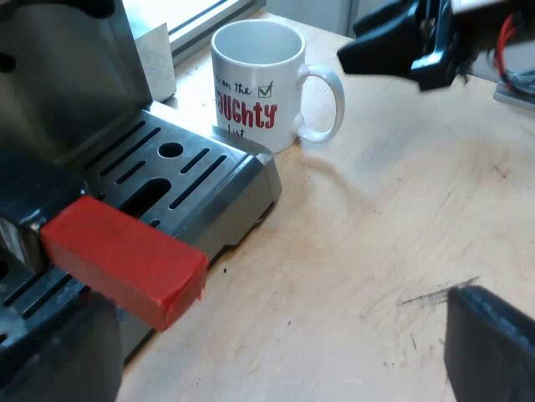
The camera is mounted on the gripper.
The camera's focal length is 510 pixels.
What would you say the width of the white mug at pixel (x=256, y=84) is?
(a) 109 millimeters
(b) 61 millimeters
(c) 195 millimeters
(a)
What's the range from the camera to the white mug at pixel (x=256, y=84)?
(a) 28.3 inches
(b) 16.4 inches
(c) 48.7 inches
(b)
